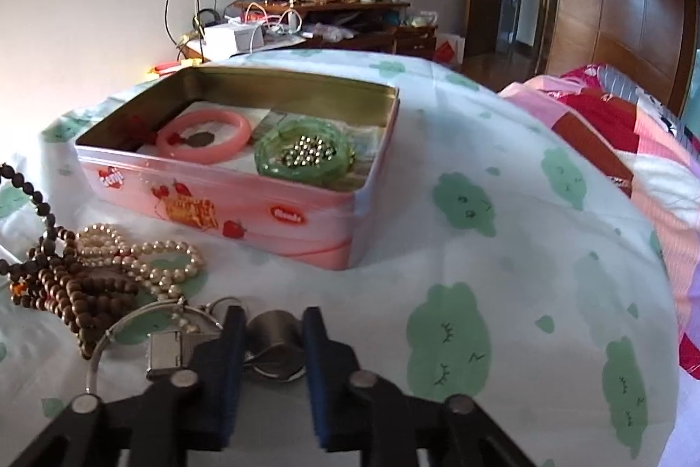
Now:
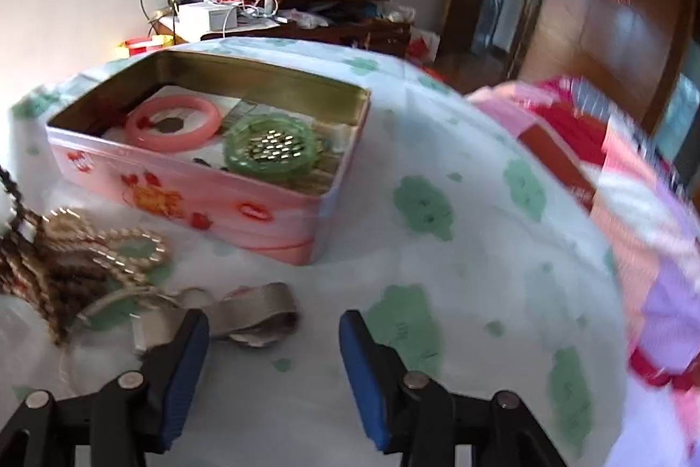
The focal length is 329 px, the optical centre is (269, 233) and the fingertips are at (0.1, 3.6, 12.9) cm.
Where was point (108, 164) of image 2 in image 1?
[138, 178]
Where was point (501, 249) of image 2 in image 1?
[546, 240]
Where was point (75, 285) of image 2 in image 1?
[106, 299]
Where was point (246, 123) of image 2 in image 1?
[276, 131]
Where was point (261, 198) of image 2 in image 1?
[293, 199]
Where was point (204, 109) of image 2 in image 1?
[234, 121]
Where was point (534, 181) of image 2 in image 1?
[573, 168]
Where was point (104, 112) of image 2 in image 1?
[135, 131]
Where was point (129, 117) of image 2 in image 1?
[160, 134]
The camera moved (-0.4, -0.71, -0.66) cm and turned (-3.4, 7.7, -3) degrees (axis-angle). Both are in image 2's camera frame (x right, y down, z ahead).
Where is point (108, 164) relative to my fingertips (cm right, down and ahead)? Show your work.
In image 1: (138, 178)
Lens distortion: too large to triangulate
Estimated depth ≈ 17.2 cm
Right of the camera ≈ -9.3 cm
Down from the camera ≈ -4.0 cm
From the fingertips = (right, down, depth) - fingertips = (-9.3, -4.0, 17.2) - (0.1, 3.6, 12.9) = (-9.4, -7.6, 4.3) cm
Is that point where the fingertips would close? no
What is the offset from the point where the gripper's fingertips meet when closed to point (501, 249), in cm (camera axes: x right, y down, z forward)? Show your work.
In image 1: (546, 240)
Lens distortion: too large to triangulate
Estimated depth ≈ 18.2 cm
Right of the camera ≈ 15.7 cm
Down from the camera ≈ 1.1 cm
From the fingertips = (right, down, depth) - fingertips = (15.7, 1.1, 18.2) - (0.1, 3.6, 12.9) = (15.6, -2.5, 5.3) cm
Is that point where the fingertips would close? no
